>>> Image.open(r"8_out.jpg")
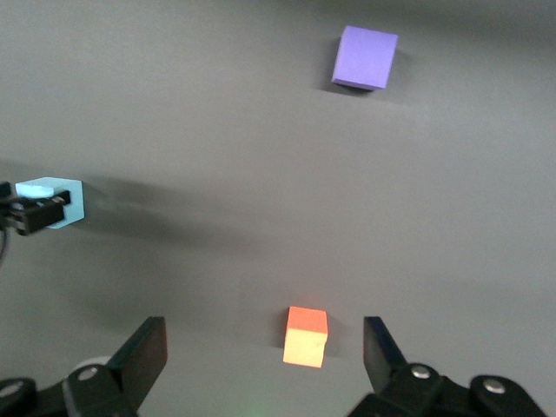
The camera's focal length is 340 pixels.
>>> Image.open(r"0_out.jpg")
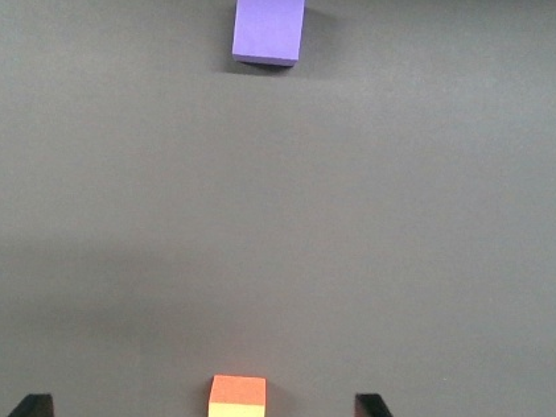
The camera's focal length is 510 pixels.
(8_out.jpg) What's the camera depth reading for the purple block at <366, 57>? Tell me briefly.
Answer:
Depth: 0.399 m.
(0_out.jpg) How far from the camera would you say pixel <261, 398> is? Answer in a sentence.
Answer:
I'd say 0.551 m.
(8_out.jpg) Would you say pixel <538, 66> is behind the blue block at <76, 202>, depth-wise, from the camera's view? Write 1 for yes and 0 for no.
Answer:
0
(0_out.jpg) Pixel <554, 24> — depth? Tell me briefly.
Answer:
Estimated at 0.537 m.
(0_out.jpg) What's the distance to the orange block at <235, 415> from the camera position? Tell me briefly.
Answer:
About 0.536 m from the camera.
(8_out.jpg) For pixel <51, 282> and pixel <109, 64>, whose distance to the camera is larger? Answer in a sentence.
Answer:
Pixel <51, 282> sits farther back.
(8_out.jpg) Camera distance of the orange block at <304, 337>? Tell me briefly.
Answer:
Around 0.508 m.
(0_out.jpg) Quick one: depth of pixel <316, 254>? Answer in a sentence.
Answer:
That's 0.570 m.
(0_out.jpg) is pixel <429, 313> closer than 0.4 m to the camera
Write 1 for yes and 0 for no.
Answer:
0
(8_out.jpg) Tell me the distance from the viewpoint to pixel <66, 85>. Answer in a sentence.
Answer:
I'd say 0.489 m.
